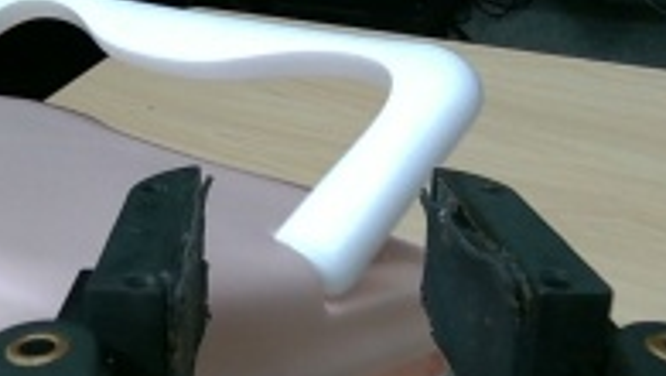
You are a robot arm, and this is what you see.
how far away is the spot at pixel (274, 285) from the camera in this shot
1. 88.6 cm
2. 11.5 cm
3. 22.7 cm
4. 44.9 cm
2
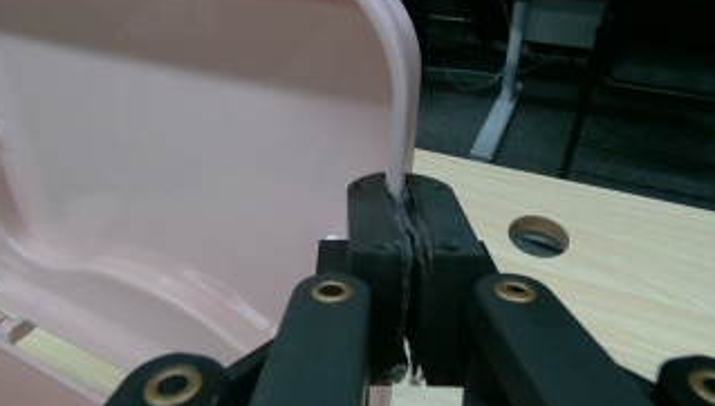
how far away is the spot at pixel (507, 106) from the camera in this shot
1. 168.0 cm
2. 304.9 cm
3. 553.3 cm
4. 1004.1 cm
1
